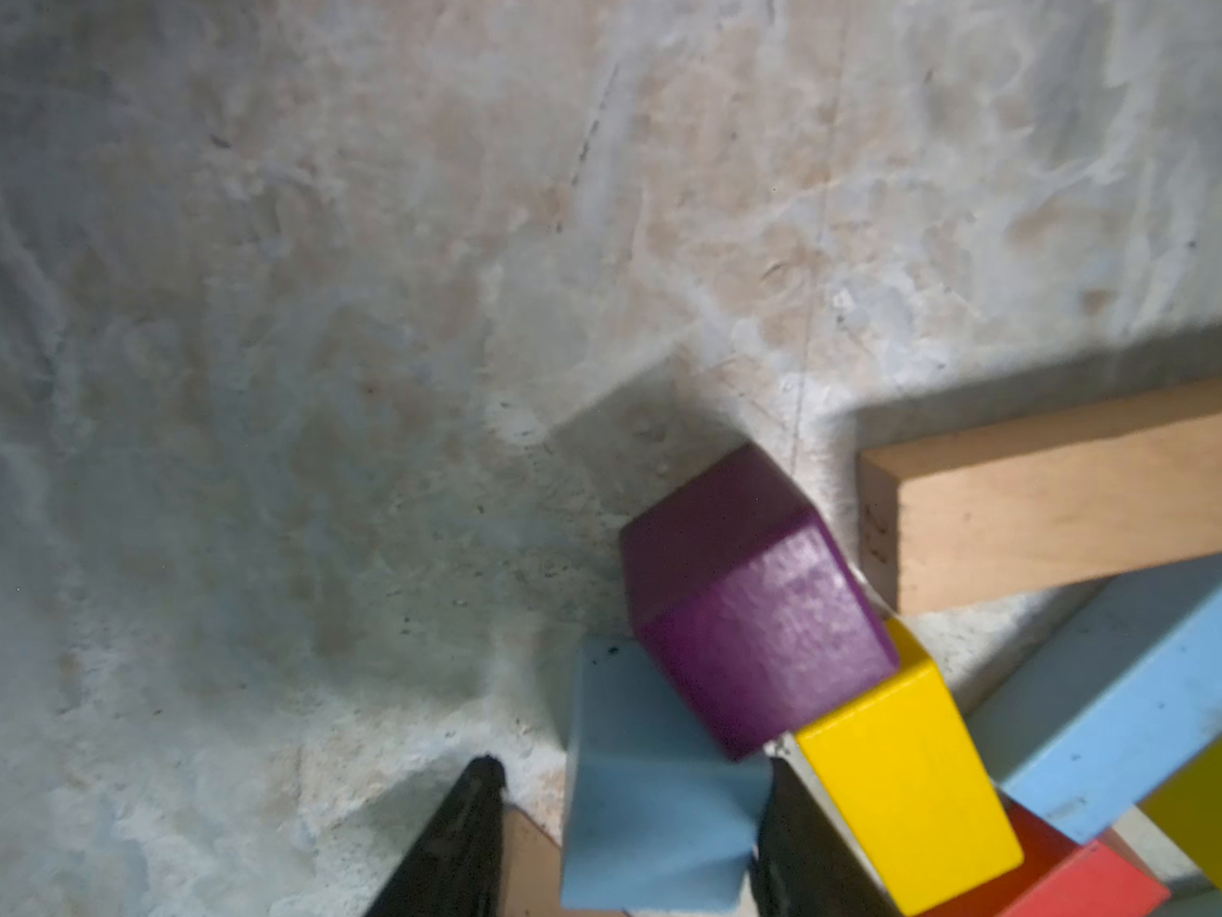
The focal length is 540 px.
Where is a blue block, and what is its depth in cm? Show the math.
Location: (616, 729)
Edges: (567, 771), (773, 785)
Size in the image = sqrt((773 - 567)^2 + (785 - 771)^2) = 206 px
Physical size: about 3.2 cm
Depth = focal length * physical size / size in the image = 540 * 3.2 / 206 = 8.4 cm
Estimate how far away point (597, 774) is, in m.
0.082
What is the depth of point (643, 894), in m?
0.089
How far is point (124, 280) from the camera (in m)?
0.083
